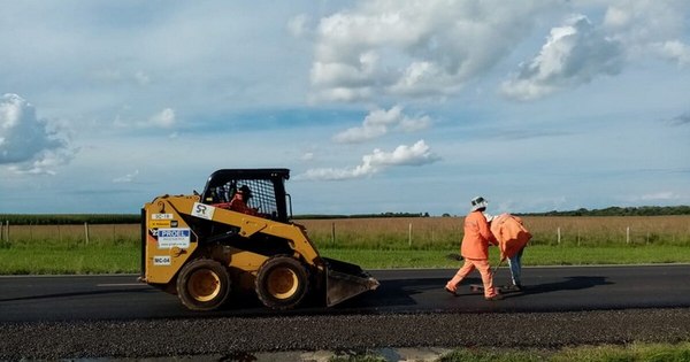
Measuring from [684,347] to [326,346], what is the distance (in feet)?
12.4

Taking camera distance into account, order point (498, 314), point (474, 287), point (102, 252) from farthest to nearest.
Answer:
point (102, 252) > point (474, 287) > point (498, 314)

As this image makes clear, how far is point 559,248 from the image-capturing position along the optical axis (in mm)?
27234

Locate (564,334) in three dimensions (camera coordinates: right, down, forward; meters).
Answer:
(2.60, 1.83, 8.62)

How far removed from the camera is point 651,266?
1844 centimetres

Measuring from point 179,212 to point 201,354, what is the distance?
3634 mm

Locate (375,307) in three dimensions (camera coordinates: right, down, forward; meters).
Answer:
(0.47, 1.93, 11.12)

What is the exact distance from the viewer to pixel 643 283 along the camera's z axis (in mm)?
14250

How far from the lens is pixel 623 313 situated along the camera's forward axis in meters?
10.2

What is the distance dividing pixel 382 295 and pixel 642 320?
4334 mm

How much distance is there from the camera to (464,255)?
12164mm

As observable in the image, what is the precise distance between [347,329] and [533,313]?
9.77ft

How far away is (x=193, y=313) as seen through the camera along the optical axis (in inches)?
419

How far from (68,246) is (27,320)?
18674mm

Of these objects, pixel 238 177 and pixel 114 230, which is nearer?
pixel 238 177

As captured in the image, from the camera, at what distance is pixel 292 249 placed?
11164 mm

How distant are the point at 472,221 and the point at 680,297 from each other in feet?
12.5

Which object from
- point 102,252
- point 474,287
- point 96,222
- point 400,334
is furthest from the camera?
point 96,222

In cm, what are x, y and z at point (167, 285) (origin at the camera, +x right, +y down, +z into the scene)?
(-271, 159, 1108)

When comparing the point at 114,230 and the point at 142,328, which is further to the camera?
the point at 114,230

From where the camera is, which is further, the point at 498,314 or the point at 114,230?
the point at 114,230

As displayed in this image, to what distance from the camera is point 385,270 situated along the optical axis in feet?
56.8

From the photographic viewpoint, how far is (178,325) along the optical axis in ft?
30.5
